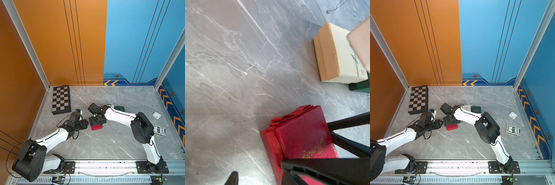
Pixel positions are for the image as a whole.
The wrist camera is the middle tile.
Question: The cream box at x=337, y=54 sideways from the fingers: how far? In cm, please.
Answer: Right: 12.2 centimetres.

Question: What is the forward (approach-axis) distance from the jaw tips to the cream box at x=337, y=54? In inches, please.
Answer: 5.9 inches.

